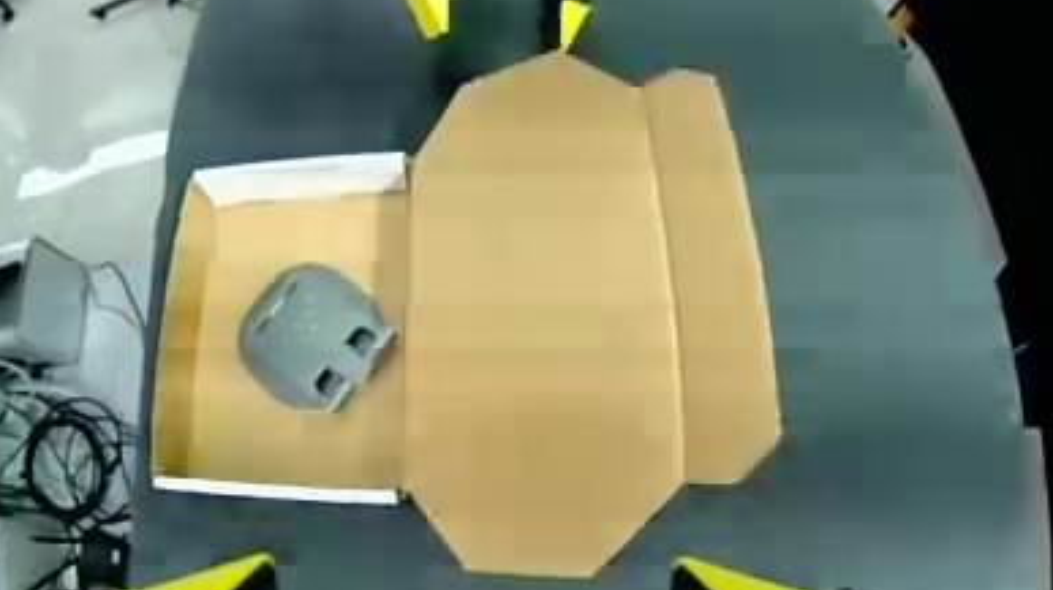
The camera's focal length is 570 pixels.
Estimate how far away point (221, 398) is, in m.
0.333
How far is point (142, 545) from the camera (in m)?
0.312
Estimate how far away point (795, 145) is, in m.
0.374
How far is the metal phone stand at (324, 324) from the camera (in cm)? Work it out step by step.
Real size ≈ 8.3 cm
Opposite edges: (267, 390), (358, 285)
Apparent size = √((358 - 267)² + (390 - 285)²) = 139 px
Depth = focal length · real size / apparent size = 570 · 8.3 / 139 = 34.0 cm
